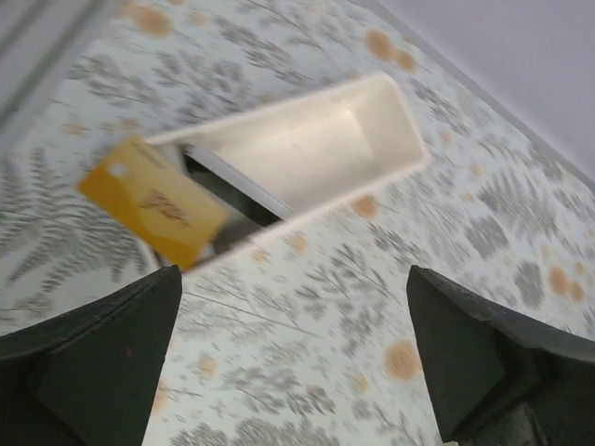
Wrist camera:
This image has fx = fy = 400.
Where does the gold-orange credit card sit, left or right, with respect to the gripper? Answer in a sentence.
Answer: It's left for the gold-orange credit card.
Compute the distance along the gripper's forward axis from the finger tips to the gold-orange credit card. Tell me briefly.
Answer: Around 10.5 centimetres to go.
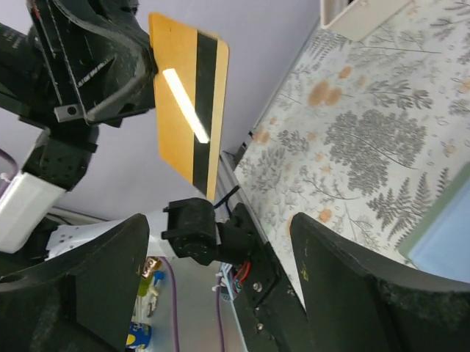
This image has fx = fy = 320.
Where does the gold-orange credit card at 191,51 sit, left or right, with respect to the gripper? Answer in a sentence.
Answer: It's left for the gold-orange credit card.
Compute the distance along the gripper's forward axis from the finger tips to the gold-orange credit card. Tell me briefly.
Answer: Around 5.1 centimetres to go.
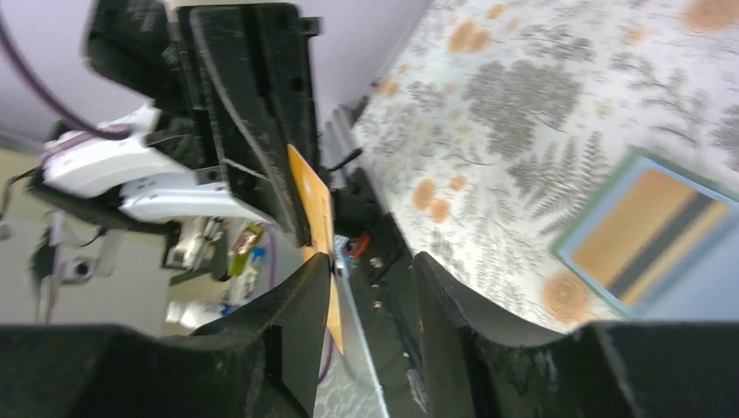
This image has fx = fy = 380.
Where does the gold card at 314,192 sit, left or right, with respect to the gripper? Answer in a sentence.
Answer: It's left for the gold card at 314,192.
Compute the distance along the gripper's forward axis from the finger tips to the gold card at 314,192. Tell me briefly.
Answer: Around 2.0 centimetres to go.
